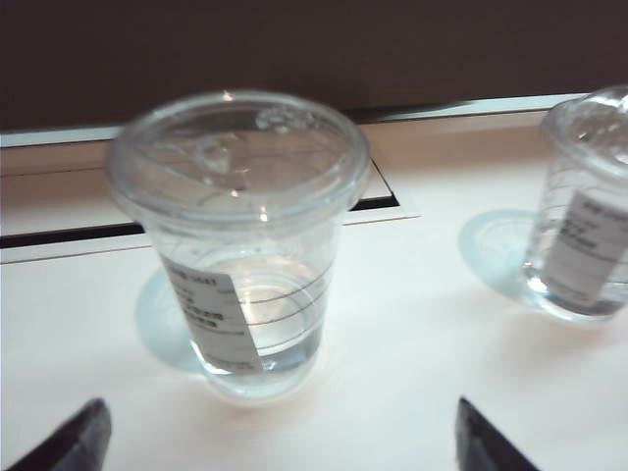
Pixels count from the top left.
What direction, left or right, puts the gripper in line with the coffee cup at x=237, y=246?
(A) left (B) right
(A) left

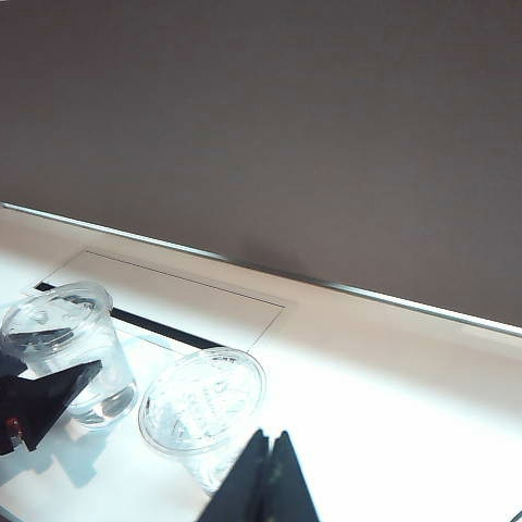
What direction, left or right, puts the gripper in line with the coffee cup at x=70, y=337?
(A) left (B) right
(A) left

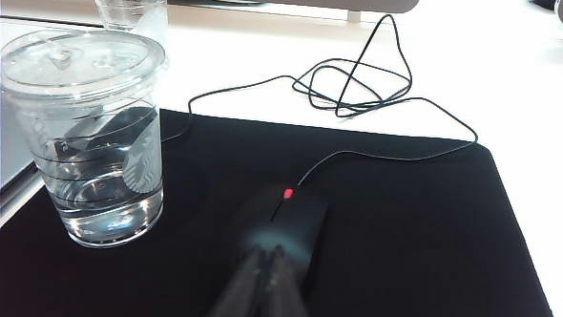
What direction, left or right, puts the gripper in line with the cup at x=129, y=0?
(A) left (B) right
(A) left

